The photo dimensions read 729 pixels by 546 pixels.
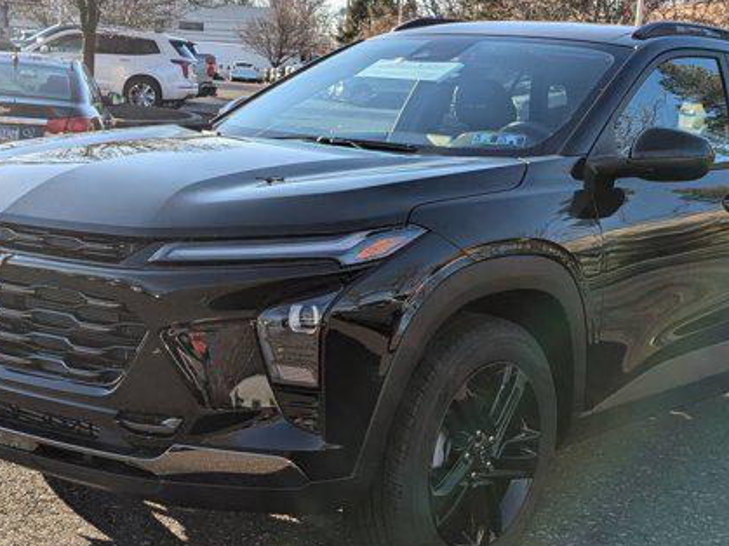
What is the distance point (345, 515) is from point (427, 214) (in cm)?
87

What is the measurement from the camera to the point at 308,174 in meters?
3.12

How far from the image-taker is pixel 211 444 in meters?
2.71

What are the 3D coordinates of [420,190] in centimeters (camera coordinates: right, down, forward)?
(15, -23, 298)

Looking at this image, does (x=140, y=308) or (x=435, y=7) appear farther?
(x=435, y=7)

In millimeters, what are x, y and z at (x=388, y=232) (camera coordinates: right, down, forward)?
(64, -108, 2826)

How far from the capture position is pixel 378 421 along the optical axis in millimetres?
2793

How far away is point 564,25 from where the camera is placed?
4.30 m

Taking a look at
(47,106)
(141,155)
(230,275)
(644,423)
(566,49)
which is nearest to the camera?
(230,275)

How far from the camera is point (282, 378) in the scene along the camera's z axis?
268 cm

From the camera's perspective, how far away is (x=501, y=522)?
3.31 meters

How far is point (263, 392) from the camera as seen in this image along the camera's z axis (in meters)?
2.69

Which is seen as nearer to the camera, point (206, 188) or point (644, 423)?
point (206, 188)

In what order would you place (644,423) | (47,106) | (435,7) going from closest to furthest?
(644,423), (47,106), (435,7)

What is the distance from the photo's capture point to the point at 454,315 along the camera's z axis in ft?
10.0

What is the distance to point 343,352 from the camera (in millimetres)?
2700

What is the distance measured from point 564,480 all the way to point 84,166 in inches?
89.5

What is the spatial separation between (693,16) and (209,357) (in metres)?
26.4

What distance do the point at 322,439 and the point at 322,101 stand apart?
1889 mm

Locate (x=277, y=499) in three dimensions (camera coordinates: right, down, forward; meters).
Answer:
(-0.22, 0.58, 2.73)

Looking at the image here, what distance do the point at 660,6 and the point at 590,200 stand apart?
23.7 meters

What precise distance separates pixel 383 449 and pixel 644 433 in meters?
2.41

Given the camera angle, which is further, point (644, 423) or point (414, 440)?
point (644, 423)
